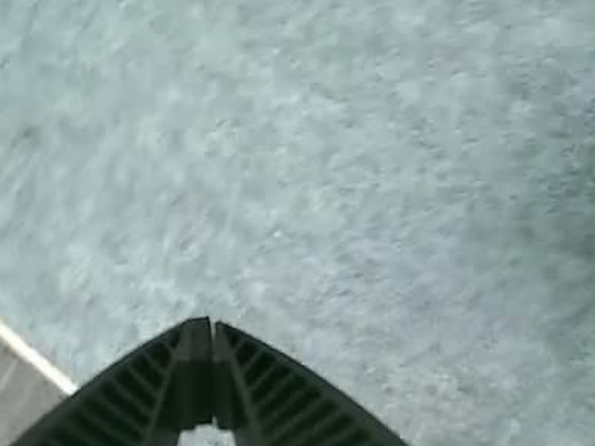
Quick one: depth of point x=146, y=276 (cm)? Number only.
28.2
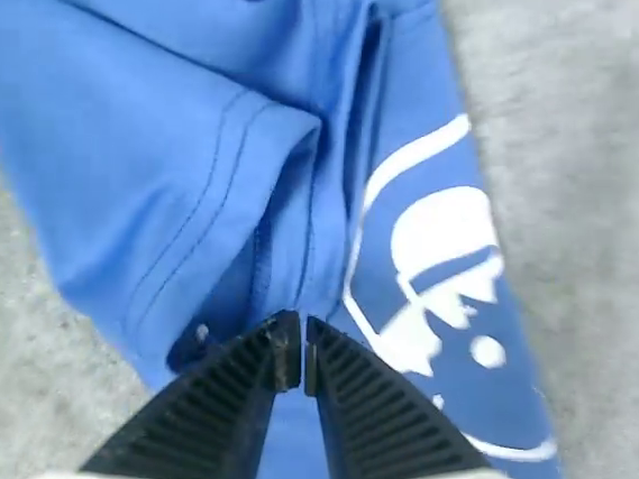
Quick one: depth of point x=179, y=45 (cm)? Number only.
12.9
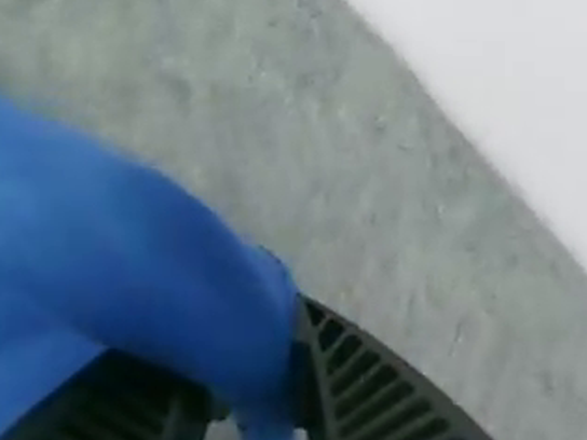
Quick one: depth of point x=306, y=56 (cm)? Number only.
34.4
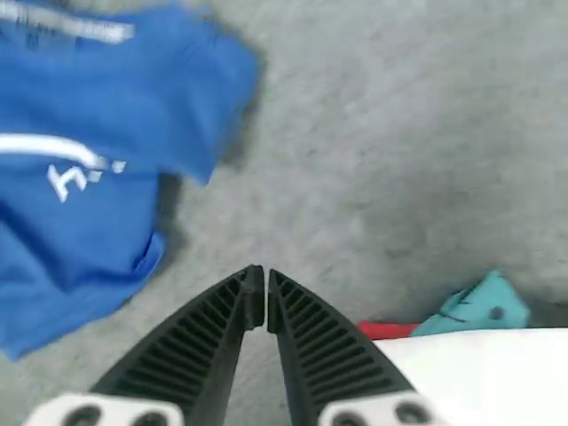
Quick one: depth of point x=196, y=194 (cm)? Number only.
25.9
